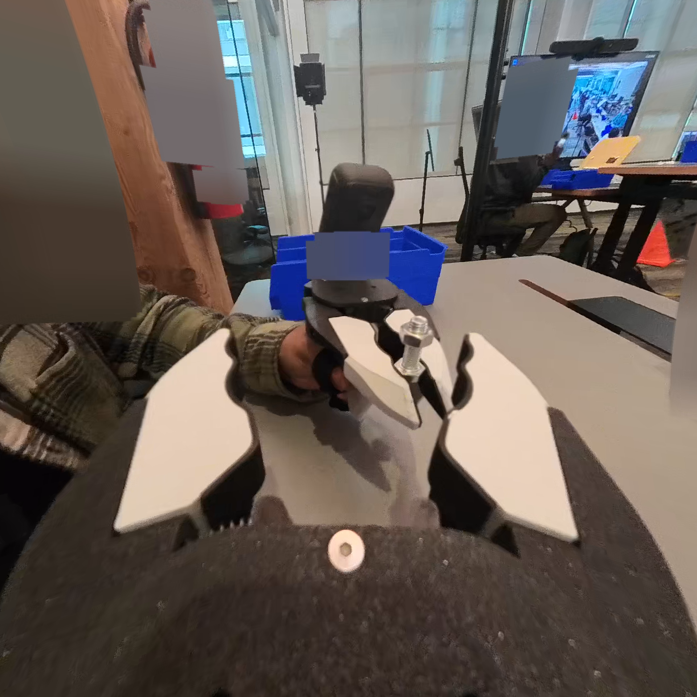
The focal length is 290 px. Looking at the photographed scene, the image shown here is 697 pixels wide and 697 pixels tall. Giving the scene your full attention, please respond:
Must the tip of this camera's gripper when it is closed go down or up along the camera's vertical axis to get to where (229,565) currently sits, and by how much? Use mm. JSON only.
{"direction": "down", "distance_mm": 44}

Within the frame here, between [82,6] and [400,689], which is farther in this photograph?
[82,6]

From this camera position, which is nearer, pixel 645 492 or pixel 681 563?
pixel 681 563

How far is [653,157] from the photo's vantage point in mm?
4708

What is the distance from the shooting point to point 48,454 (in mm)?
240

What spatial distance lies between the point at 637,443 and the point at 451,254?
3.670 meters

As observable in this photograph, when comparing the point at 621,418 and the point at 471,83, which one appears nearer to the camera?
the point at 621,418

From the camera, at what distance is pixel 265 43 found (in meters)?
3.477

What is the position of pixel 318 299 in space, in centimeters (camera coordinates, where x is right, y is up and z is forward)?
(-2.2, 3.7, 21.9)

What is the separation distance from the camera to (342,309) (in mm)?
219

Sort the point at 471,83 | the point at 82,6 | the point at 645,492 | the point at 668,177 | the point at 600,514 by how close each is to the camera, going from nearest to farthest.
the point at 600,514 < the point at 645,492 < the point at 82,6 < the point at 668,177 < the point at 471,83

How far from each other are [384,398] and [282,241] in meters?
0.542

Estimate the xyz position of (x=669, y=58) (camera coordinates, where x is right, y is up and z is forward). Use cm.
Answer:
(448.0, 405.0, 408.0)

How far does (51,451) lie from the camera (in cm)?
24.3

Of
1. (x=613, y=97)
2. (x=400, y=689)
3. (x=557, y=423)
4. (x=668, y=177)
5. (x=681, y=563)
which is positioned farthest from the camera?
(x=613, y=97)

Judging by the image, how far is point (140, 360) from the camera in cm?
36.6

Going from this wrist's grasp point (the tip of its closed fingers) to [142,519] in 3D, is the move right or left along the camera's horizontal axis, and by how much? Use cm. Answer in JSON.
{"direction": "left", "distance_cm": 4.0}

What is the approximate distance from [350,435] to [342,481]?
0.049 metres

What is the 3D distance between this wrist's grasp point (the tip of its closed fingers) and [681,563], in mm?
254

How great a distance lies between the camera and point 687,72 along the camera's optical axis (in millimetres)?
4170

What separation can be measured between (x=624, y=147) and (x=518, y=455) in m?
3.081

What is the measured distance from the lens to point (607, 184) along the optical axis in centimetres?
191.9

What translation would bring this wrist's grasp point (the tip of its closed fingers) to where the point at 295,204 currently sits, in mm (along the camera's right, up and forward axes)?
(-798, 2172, 4276)

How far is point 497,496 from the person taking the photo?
0.062 meters

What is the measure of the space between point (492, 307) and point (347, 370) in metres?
0.418

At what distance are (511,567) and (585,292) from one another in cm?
65.6

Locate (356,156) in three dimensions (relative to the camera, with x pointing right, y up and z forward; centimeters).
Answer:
(12.4, 292.0, 445.1)
